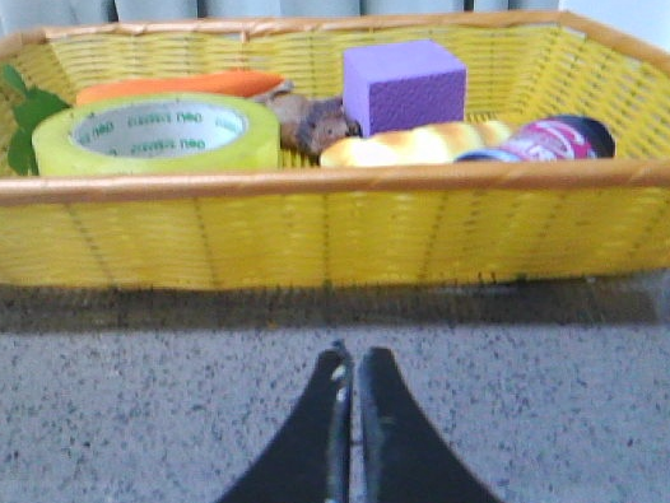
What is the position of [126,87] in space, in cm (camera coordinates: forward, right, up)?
(38.7, -12.9, 10.2)

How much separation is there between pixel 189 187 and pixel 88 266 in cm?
7.1

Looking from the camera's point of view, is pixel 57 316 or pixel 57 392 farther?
pixel 57 316

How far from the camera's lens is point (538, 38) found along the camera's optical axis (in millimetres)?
432

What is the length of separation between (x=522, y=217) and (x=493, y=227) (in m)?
0.011

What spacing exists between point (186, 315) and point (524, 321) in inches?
5.42

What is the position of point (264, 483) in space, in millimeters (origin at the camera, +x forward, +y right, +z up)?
(75, -8, -27)

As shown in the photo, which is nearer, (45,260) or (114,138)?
(45,260)

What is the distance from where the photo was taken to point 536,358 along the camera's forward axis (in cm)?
23.2

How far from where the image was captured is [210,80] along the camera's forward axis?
0.412 metres

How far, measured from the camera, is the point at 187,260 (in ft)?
0.797

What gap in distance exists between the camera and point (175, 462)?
0.642ft

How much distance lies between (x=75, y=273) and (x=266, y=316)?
0.254 feet

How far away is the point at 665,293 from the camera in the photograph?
0.267 meters

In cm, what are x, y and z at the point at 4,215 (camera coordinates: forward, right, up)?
(21.9, -11.3, 1.2)

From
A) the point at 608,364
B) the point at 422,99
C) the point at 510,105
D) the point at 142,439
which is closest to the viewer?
the point at 142,439

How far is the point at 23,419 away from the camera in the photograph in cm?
21.2

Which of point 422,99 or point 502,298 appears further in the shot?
point 422,99

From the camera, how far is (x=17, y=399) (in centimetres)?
22.0

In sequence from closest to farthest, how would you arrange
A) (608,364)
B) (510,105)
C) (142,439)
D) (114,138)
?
1. (142,439)
2. (608,364)
3. (114,138)
4. (510,105)

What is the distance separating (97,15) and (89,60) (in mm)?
183

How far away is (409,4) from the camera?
60.2 cm

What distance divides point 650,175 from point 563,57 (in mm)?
238
